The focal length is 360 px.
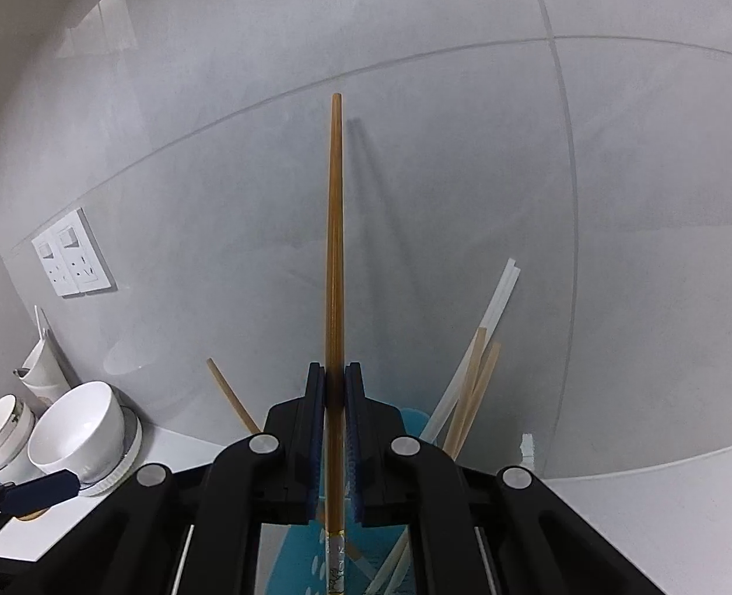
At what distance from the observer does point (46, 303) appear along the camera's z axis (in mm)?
387

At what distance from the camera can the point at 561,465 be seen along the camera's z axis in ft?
0.84

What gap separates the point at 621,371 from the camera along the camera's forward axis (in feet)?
0.63

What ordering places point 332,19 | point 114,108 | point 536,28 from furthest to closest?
point 114,108, point 332,19, point 536,28

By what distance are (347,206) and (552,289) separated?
4.78 inches

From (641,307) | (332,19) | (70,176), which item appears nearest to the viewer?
(332,19)

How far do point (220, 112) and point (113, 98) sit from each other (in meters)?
0.11

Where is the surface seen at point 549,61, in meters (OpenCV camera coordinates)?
(0.086, -0.104, 0.120)

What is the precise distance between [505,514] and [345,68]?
18.1 centimetres

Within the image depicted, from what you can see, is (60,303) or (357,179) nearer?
(357,179)

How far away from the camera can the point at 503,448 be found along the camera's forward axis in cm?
26.0

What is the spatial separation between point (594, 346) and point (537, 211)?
9.7 centimetres

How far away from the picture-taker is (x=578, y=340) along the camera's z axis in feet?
0.63

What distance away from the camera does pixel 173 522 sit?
5.4 cm

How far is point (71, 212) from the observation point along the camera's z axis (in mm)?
252

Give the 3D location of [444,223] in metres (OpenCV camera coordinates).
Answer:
(0.041, -0.037, 0.179)

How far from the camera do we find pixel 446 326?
0.696 ft

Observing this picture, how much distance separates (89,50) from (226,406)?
1.171ft

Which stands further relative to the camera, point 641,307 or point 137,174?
point 137,174

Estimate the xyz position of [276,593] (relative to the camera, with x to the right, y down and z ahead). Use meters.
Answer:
(-0.043, 0.160, 0.140)

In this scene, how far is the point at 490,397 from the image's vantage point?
0.768 feet
